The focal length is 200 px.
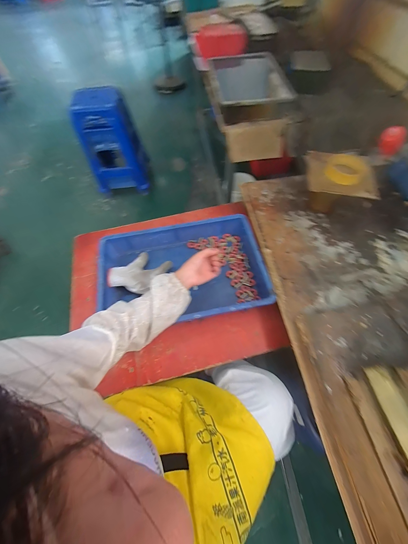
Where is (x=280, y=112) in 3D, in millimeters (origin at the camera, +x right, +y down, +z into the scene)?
(306, -641, 818)

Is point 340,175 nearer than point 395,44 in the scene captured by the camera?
Yes

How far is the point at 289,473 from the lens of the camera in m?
0.89

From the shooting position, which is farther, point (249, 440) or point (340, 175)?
point (340, 175)

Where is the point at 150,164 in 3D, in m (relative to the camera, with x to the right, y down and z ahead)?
(-0.472, -0.945, 1.794)

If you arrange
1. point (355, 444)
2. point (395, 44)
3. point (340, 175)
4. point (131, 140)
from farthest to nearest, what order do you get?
1. point (131, 140)
2. point (395, 44)
3. point (340, 175)
4. point (355, 444)

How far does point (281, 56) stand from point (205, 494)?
166.1cm

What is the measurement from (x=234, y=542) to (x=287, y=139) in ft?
3.78

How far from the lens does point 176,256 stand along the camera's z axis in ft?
2.19

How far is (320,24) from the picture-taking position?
141.8 cm

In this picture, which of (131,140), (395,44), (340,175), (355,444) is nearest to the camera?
(355,444)

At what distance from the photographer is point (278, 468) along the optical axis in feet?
3.03

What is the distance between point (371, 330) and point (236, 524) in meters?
0.43

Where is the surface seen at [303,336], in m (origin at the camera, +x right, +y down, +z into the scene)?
(0.211, 0.137, 0.433)

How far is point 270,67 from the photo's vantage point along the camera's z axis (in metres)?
1.08

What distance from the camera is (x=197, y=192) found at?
5.722 feet

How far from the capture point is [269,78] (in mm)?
1118

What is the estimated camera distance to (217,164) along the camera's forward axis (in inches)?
74.36

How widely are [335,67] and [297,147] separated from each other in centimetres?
65.9

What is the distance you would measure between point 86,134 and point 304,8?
1.67 meters

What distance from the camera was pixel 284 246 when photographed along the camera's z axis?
1.841 feet

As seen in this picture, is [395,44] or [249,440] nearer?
[249,440]

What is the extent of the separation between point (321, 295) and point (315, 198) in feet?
1.04
